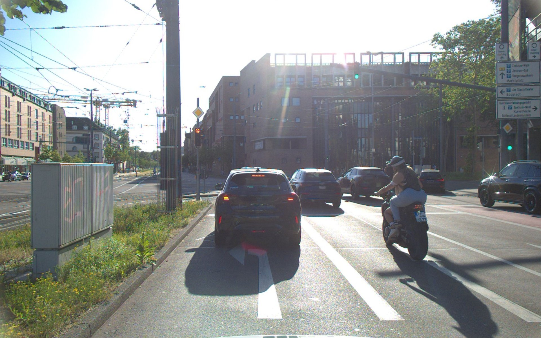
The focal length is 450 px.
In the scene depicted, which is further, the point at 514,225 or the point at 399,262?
the point at 514,225

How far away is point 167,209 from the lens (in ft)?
44.7

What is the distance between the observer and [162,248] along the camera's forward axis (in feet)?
25.5

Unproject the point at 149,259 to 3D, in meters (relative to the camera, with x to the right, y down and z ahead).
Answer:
(-1.86, 1.33, 6.78)

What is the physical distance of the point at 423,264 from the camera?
23.6 feet

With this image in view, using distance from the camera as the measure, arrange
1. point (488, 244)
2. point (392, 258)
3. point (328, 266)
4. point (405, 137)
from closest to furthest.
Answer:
1. point (328, 266)
2. point (392, 258)
3. point (488, 244)
4. point (405, 137)

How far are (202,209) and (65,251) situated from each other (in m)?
9.18

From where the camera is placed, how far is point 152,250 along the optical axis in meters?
6.70

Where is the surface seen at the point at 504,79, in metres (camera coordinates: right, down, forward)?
(12.08, -4.35, 23.95)

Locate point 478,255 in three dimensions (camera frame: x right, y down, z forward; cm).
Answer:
(358, 150, 800)

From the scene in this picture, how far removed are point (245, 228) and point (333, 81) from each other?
237ft

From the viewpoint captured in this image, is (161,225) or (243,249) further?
(161,225)

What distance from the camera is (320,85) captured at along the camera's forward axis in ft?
256

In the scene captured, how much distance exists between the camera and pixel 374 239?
978cm

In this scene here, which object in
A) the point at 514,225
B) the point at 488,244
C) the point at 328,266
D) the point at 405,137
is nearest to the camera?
the point at 328,266

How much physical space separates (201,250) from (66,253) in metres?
2.64

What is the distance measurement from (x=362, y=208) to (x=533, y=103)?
42.7ft

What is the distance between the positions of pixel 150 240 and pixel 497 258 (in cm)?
611

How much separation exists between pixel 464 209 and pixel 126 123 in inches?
1284

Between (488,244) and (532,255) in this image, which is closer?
(532,255)

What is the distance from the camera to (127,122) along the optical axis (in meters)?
41.7

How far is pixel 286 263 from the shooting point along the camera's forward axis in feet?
25.7

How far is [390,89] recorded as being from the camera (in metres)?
78.0
